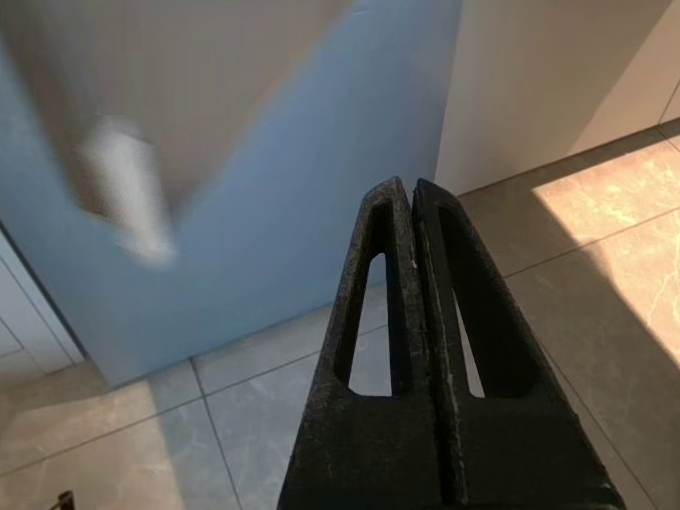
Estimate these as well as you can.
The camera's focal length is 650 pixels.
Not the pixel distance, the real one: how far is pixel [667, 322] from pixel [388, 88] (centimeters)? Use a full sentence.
The segment joining pixel [667, 322] and pixel [388, 88] has a length of 78.1 cm.
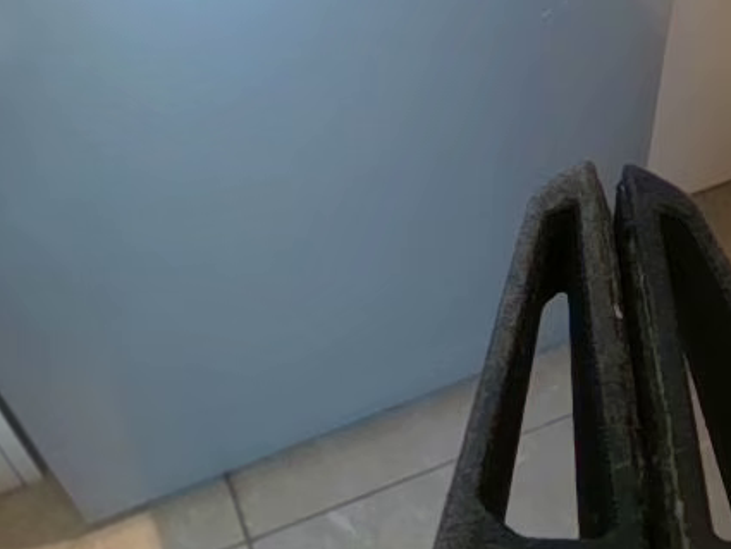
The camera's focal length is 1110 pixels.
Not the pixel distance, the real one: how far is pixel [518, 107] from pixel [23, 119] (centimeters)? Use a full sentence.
The segment joining pixel [518, 107] and pixel [23, 119] has a length of 38.8 cm.
